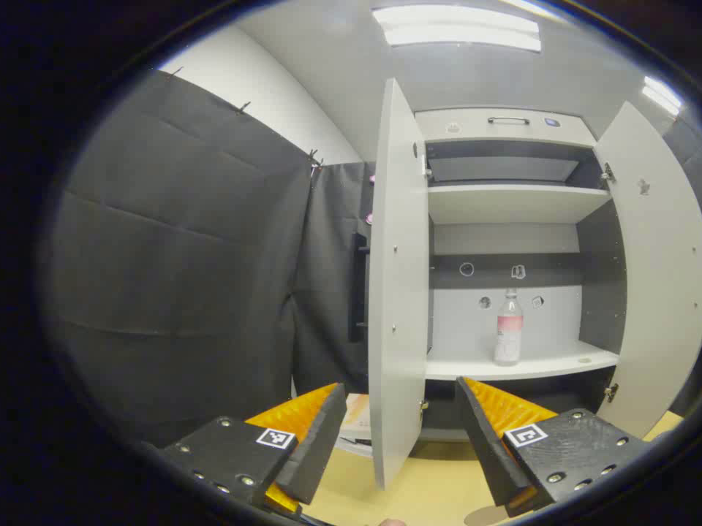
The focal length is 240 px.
[INFO] closer: the spot at pixel (247, 331) or the spot at pixel (439, 405): The spot at pixel (439, 405)
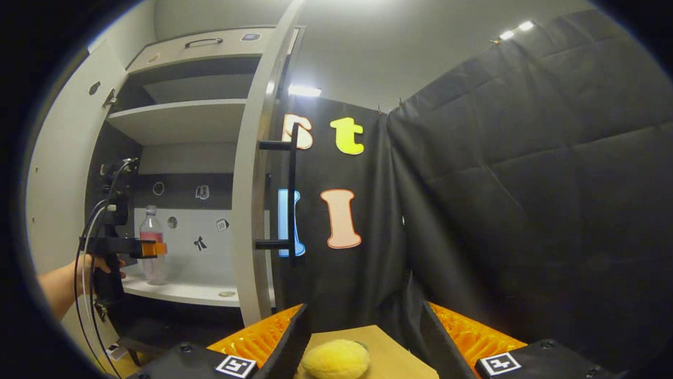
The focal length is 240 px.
[INFO] closer: the spot at pixel (314, 297) or the spot at pixel (506, 171): The spot at pixel (506, 171)
